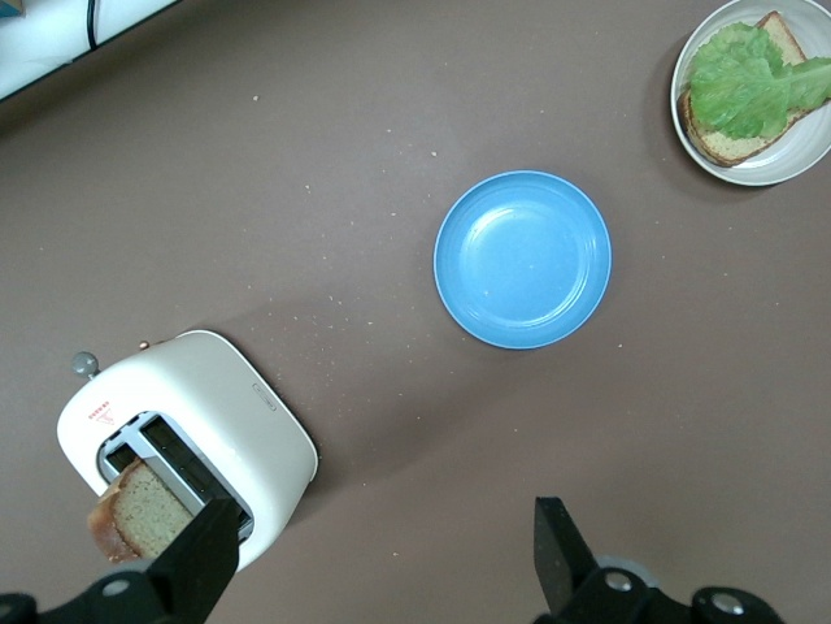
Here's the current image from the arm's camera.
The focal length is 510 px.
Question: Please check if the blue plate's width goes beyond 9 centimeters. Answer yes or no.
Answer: yes

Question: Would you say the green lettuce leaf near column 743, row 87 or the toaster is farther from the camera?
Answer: green lettuce leaf

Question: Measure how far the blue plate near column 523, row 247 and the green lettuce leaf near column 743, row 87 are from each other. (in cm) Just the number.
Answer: 27.9

